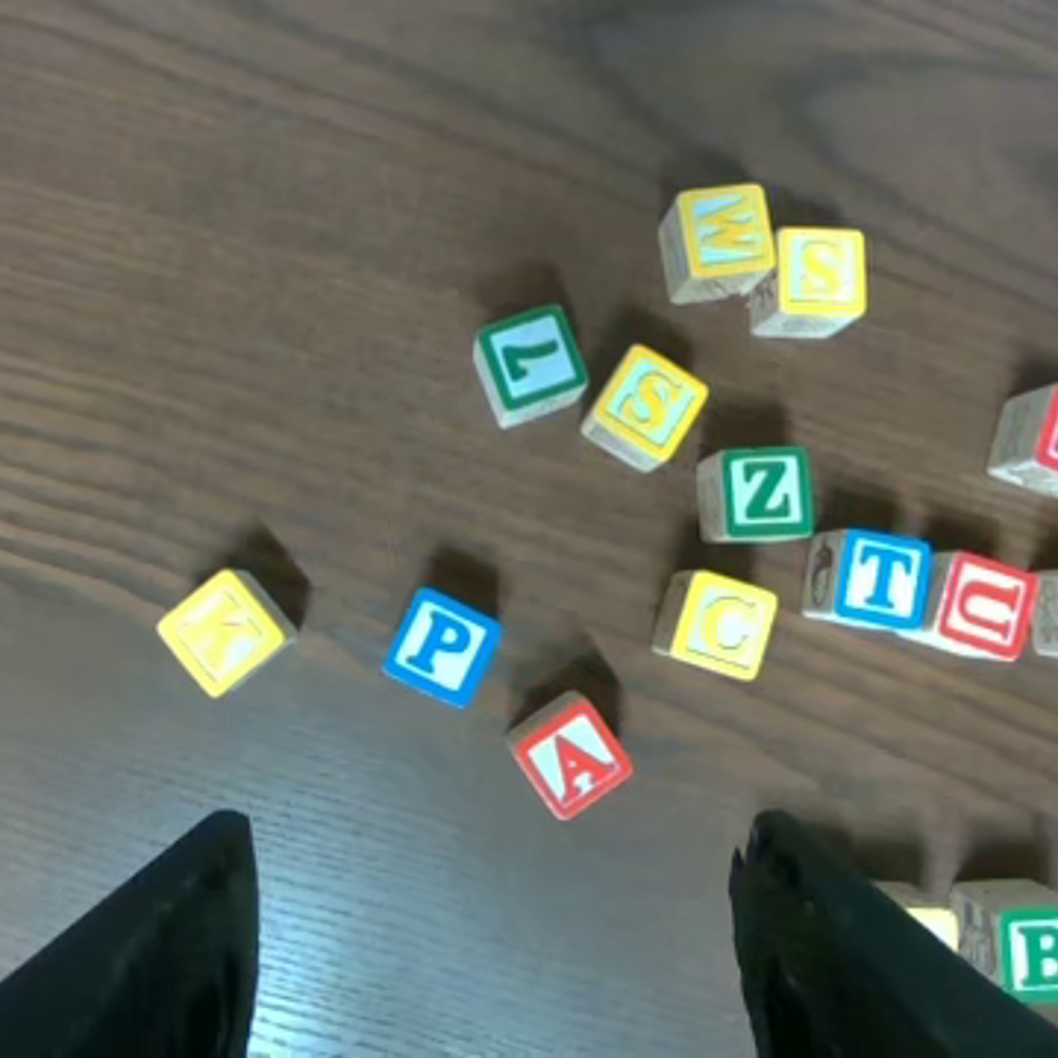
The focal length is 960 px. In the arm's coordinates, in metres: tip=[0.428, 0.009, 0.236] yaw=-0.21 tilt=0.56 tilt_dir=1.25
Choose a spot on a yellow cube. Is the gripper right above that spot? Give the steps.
Yellow cube: pixel (224, 630)
Spot straight below the gripper: (437, 702)
Gap right in the picture ≈ -0.068 m
Gap up in the picture ≈ 0.022 m
Picture right, in the arm's axes = (cos(yaw), sin(yaw)) = (cos(-0.21), sin(-0.21)) = (0.978, -0.208)
Picture up, in the arm's axes = (-sin(yaw), cos(yaw)) = (0.208, 0.978)
Move = gap right × picture right + gap up × picture up = -0.068 × (0.978, -0.208) + 0.022 × (0.208, 0.978) = (-0.062, 0.036) m
New position = tip + move = (0.428, 0.009) + (-0.062, 0.036) = (0.366, 0.045) m
Distance to move = √((-0.062)² + 0.036²) = 0.072 m
Lined up (within 0.02 m)? 0.072 ≥ 0.02, so no
